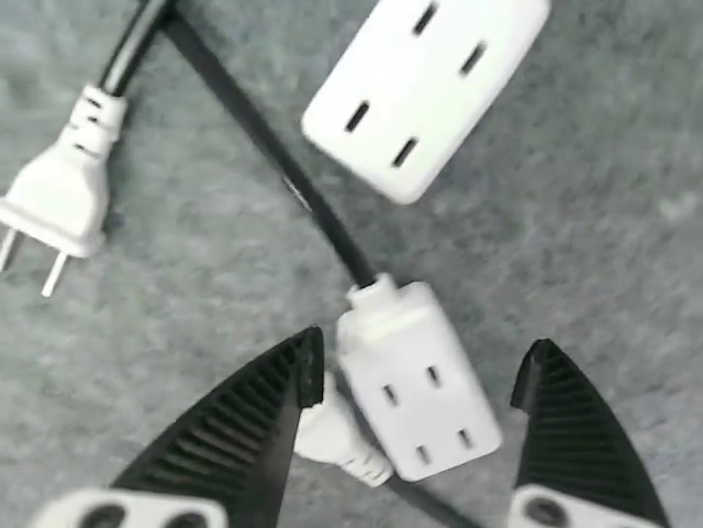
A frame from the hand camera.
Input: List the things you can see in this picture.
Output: White socket blocks, white plugs, black cords, gripper fingers, grey surface
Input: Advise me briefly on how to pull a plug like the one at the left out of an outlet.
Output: Grip the plug body, not the cord.
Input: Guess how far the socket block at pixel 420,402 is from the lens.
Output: 13.0 cm
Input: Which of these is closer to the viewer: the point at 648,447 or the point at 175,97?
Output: The point at 175,97
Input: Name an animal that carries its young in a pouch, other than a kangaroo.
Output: A koala
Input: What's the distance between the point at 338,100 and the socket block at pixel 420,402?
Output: 7.8 cm
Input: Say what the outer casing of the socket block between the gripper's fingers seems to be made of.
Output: It seems to be made of hard white plastic.
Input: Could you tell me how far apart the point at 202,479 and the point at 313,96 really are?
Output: 8.8 cm
